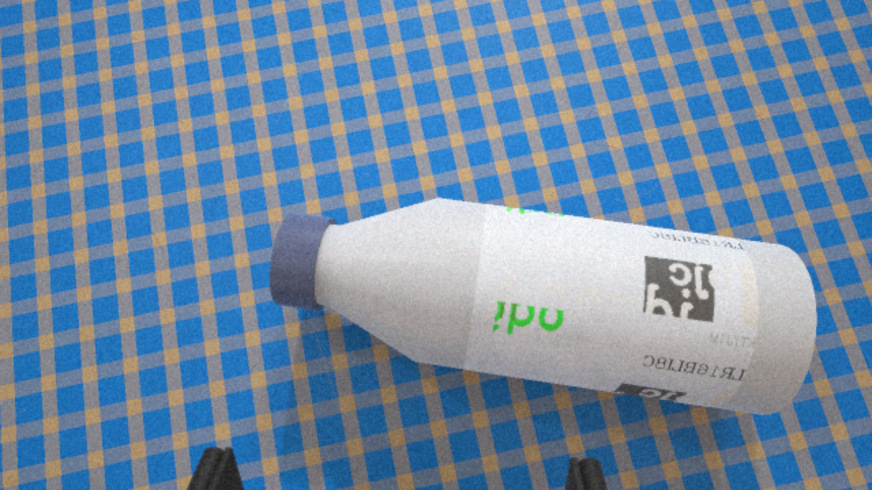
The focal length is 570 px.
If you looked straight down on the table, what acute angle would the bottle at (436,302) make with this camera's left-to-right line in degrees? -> 9°.
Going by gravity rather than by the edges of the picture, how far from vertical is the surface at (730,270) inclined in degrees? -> 66°.
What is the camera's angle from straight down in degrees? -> 14°.
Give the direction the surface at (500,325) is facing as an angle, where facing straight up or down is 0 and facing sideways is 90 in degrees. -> 32°.
